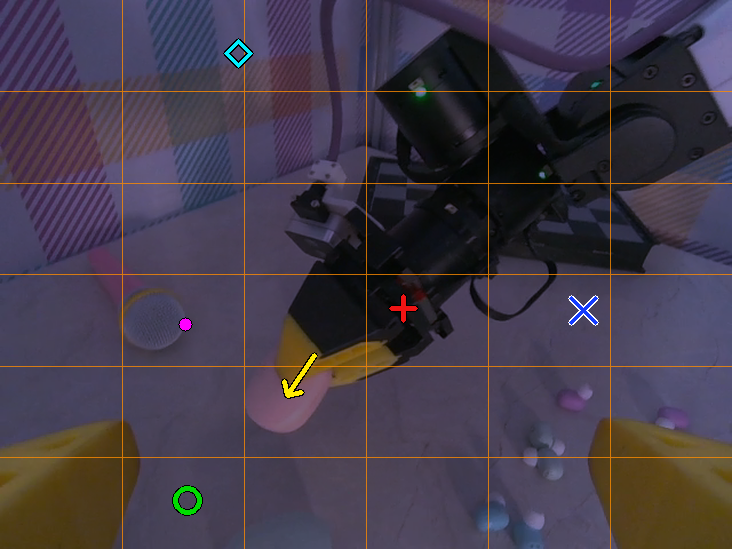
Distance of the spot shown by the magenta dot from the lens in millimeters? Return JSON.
{"estimate_mm": 414}
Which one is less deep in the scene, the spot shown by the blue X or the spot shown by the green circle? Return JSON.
{"estimate": "spot shown by the green circle"}
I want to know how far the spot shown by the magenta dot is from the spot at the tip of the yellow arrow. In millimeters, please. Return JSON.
{"estimate_mm": 191}
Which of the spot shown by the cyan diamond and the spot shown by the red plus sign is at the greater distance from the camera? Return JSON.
{"estimate": "spot shown by the cyan diamond"}
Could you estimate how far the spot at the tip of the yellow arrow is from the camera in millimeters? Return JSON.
{"estimate_mm": 266}
